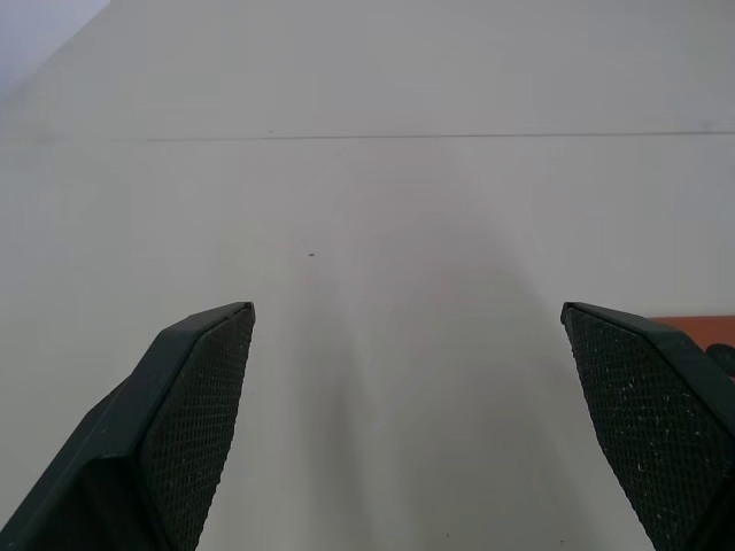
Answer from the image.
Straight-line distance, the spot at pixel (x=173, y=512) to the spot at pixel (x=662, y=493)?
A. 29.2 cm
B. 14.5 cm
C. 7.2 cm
C
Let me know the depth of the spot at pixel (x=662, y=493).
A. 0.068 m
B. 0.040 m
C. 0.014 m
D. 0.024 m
A
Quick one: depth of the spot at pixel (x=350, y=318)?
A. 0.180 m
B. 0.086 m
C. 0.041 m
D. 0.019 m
A
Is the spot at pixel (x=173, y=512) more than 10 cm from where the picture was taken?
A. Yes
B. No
B
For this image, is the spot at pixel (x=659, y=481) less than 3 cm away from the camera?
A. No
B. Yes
A
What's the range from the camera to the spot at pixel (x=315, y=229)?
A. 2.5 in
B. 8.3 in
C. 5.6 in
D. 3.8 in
B
